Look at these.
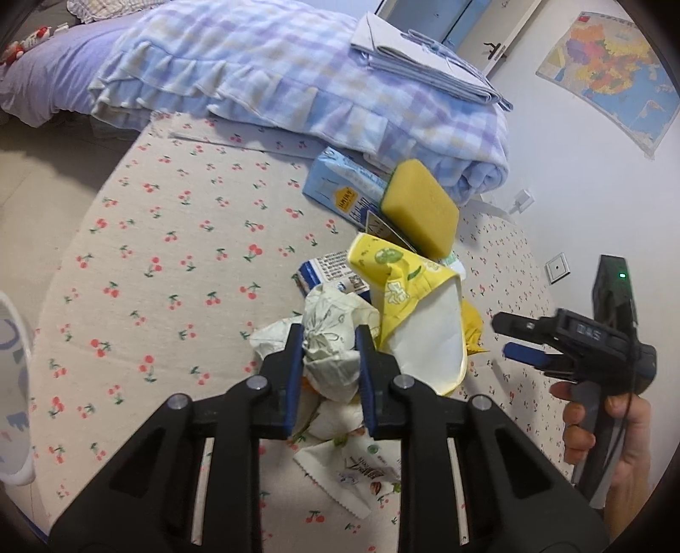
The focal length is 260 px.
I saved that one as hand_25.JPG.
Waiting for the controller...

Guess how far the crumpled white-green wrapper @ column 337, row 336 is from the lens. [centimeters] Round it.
11 cm
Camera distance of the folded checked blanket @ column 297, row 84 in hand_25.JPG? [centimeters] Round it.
25 cm
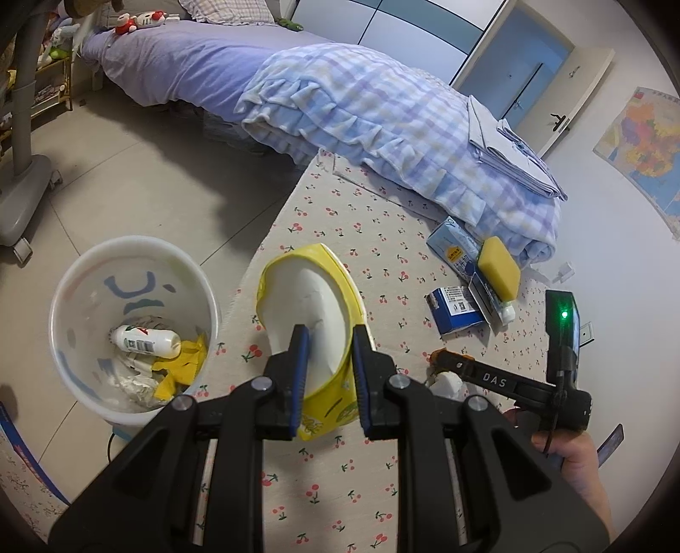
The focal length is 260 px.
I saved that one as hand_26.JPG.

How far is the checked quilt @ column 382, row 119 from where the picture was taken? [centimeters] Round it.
39 cm
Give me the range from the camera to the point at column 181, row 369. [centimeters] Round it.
25 cm
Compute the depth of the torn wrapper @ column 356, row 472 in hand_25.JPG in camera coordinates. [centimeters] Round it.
13 cm
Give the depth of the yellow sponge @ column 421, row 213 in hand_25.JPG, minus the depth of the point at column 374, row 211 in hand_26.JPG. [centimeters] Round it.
-17 cm
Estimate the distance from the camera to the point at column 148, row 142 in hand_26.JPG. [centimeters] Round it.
70 cm
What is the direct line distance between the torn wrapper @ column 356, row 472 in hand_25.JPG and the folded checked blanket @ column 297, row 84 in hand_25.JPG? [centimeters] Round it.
37 cm
